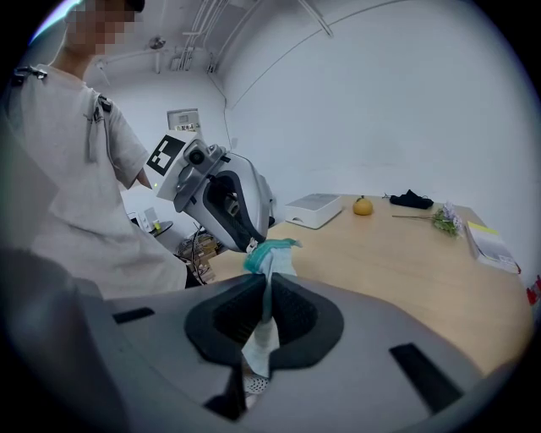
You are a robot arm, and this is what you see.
Input: the depth at pixel (266, 255)?
Output: The camera is 10.7 centimetres from pixel (266, 255).
Input: the depth at pixel (285, 198)?
Output: The camera is 140.4 centimetres from pixel (285, 198).
Input: the depth at pixel (370, 216)?
Output: The camera is 50.6 centimetres from pixel (370, 216).
